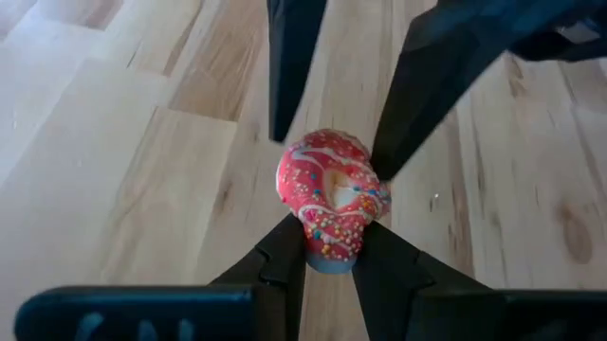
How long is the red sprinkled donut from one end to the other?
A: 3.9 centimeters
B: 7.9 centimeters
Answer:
A
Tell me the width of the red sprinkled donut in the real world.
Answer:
2.8 centimeters
